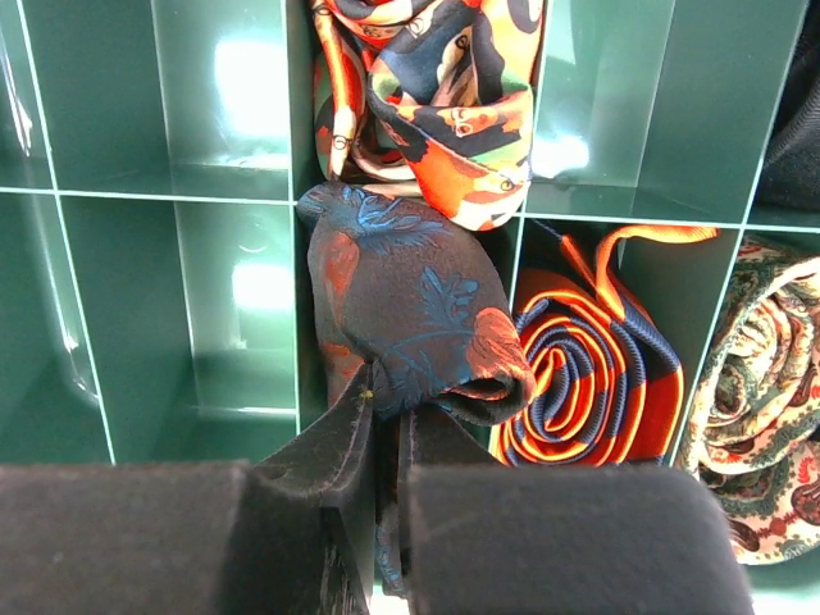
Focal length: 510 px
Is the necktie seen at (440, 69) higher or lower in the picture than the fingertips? higher
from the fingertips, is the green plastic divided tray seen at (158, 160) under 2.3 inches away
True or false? false
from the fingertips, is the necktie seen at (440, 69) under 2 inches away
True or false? false
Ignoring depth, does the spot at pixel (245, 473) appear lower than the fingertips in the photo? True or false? true
